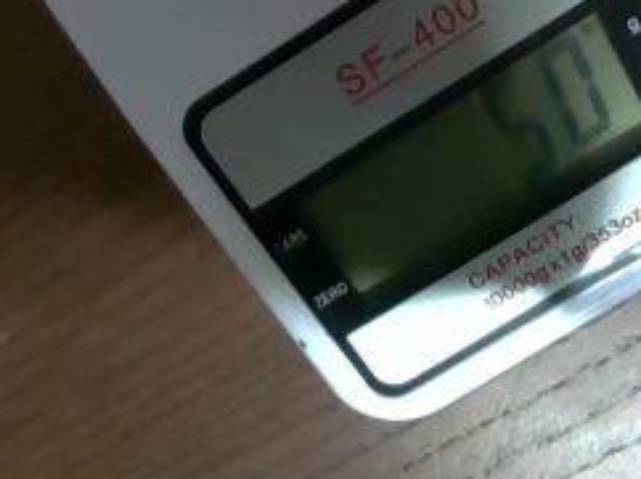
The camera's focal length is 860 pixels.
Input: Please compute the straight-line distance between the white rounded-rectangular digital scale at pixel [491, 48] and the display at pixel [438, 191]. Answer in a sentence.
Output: I'd say 2.2 cm.
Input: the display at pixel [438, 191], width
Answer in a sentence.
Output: I'd put it at 2.0 cm.
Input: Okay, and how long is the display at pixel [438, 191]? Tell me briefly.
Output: Looks like 5.2 cm.
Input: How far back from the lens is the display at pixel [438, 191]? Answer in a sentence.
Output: The display at pixel [438, 191] sits about 13.1 cm away.
